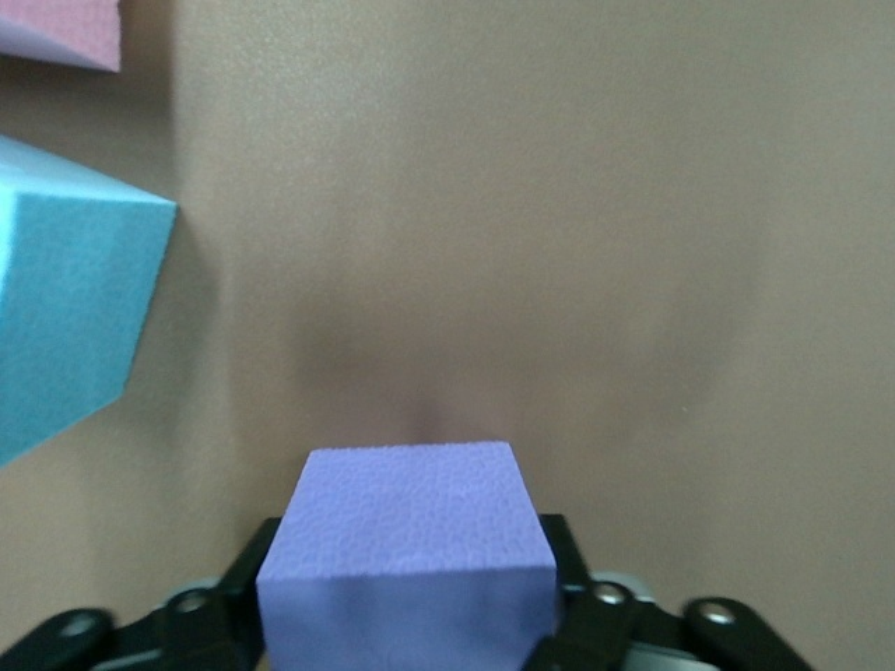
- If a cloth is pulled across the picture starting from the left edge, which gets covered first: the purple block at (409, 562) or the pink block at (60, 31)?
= the pink block
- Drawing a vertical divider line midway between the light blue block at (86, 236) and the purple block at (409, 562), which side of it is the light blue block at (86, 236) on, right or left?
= left
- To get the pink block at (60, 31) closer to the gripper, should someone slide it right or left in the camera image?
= right
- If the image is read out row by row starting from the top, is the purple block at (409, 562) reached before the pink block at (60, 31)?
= no
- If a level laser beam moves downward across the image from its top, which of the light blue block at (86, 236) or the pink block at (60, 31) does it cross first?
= the pink block
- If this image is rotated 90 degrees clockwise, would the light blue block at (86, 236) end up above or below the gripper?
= above
